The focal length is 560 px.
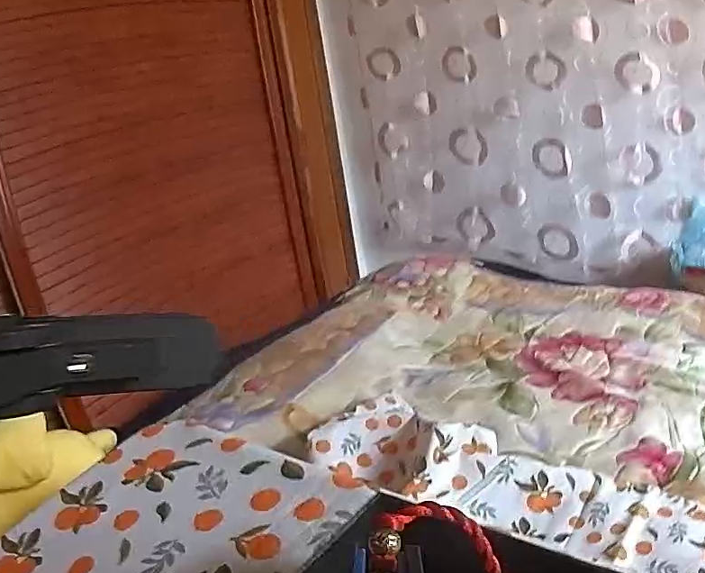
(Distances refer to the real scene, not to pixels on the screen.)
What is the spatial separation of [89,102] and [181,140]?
0.23 m

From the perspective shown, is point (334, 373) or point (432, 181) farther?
point (432, 181)

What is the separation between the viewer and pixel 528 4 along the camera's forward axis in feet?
5.61

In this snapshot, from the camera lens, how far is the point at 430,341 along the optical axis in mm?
1156

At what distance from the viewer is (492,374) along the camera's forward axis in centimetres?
98.7

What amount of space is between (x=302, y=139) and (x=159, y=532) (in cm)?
116.3

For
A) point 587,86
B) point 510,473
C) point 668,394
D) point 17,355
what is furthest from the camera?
point 587,86

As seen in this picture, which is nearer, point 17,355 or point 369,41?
point 17,355

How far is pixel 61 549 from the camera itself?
12.53 inches

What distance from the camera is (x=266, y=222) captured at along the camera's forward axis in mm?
1287

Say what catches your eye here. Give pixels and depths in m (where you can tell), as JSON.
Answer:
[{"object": "wooden wardrobe", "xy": [95, 88], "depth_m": 0.897}, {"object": "red braided cord bracelet", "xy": [478, 557]}]

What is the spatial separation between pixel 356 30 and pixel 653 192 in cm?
127.6

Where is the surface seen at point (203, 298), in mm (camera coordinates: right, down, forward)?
(-312, 17, 1148)

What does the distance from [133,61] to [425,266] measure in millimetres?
874

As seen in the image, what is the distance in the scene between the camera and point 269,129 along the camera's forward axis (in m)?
1.27

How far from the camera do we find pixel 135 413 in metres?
1.00

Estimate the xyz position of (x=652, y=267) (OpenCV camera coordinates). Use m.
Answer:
(1.051, -0.119, 1.778)

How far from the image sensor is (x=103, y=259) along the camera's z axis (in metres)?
0.94
